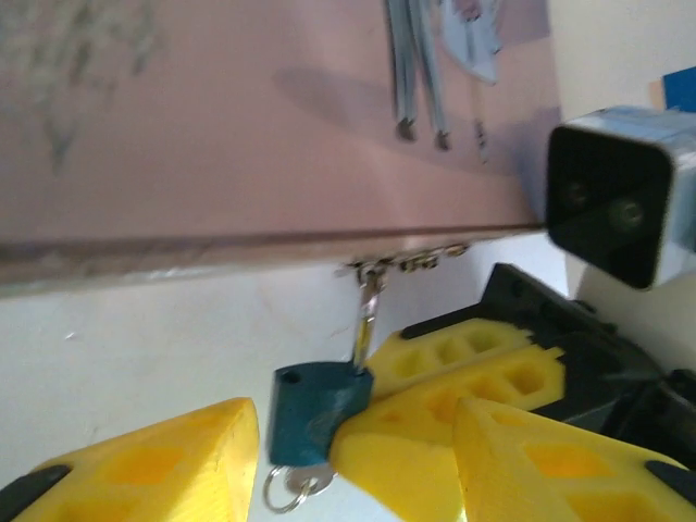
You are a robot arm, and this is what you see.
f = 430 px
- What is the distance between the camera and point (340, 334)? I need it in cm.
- The camera is 18.9 cm from point (340, 334).
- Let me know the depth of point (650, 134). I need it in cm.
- That's 10.6 cm.
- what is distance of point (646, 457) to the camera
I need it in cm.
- 6.5 cm or so.
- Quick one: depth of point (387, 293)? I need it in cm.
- Around 22.2 cm.
